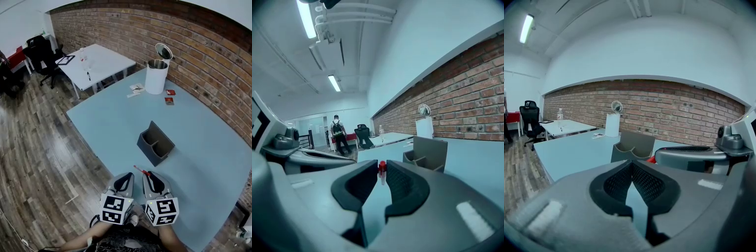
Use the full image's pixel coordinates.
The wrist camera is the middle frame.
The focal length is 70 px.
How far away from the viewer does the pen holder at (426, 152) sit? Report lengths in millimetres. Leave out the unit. 206
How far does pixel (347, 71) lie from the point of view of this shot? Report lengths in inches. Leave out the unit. 91.5
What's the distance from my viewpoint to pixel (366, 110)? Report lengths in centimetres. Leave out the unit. 400.8
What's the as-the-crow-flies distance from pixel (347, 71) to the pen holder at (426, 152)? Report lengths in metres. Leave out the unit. 3.277
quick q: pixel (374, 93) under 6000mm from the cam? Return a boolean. true
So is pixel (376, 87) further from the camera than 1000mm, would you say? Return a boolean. true
